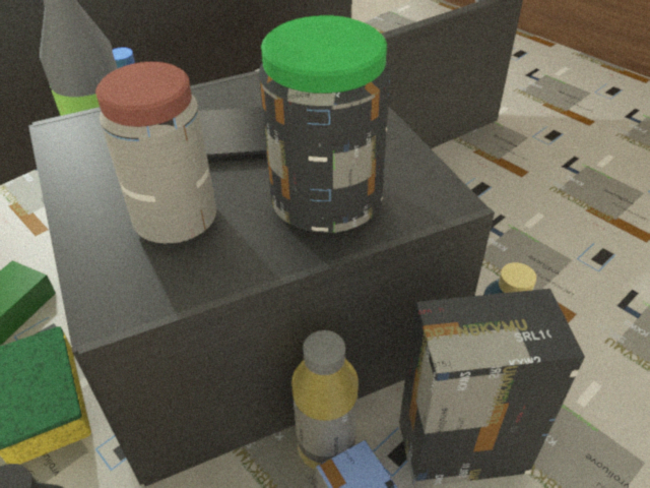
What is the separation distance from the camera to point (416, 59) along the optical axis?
2.395 ft

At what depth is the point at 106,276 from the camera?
43.3cm

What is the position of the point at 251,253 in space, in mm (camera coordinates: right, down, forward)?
(-53, 7, 446)

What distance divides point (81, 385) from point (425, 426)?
336 mm

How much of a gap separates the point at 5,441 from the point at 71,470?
5.9 centimetres

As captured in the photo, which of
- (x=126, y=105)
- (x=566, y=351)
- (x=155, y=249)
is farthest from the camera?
(x=155, y=249)

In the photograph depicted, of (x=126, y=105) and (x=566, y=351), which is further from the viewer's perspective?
(x=566, y=351)

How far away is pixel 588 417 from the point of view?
55.7 centimetres

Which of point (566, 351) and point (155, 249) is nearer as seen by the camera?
point (566, 351)

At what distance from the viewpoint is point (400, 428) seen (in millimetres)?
549

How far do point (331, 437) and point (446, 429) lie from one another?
9.2 centimetres

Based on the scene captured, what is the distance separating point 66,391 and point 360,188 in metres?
0.322

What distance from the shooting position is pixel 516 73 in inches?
39.20

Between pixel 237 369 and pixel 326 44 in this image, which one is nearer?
pixel 326 44

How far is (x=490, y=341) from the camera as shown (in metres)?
0.412

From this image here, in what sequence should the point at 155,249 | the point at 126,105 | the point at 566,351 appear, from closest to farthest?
the point at 126,105 → the point at 566,351 → the point at 155,249

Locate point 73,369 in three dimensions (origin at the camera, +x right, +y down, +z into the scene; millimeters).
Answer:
(-234, 117, 575)

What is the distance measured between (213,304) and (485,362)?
0.183 metres

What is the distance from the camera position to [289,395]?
52.0cm

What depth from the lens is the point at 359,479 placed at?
0.480 metres

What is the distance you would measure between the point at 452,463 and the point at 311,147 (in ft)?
0.899

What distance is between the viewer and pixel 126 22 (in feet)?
3.463

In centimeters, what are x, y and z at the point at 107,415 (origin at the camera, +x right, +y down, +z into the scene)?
(-15.5, 12.2, 44.0)
